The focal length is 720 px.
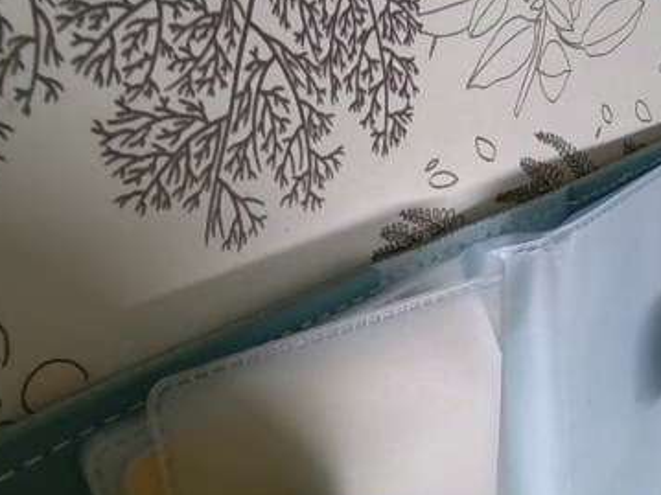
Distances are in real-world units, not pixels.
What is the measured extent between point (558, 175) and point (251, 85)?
0.07 m

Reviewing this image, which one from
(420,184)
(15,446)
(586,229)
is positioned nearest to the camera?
(15,446)

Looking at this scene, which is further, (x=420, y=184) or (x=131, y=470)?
(x=420, y=184)

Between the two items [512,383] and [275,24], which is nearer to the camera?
[275,24]

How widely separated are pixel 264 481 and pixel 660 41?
11.3 cm

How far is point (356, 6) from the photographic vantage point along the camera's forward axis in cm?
9.3

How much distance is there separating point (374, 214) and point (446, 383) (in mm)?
31

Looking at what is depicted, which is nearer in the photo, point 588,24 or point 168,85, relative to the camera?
point 168,85

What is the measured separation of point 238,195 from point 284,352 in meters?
0.02

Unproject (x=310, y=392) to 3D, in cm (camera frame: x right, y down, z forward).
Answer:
(-0.3, 1.9, 9.4)

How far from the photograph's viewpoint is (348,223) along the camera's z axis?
0.10 m

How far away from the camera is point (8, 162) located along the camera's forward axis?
0.228 feet

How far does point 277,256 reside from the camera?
9.1 centimetres

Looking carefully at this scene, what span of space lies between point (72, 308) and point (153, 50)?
0.03m

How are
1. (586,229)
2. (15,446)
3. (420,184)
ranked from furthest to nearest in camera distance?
(586,229) > (420,184) > (15,446)

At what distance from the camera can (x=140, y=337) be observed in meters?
0.08

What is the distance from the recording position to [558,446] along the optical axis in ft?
0.44

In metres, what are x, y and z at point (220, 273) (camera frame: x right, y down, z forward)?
(-0.013, 0.003, 0.086)

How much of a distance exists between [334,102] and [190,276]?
0.096 ft

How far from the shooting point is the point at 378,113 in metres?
0.10

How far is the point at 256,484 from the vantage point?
9.1 centimetres

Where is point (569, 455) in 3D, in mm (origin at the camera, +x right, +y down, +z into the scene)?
(47, 41, 139)

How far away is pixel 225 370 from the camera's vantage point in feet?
0.28
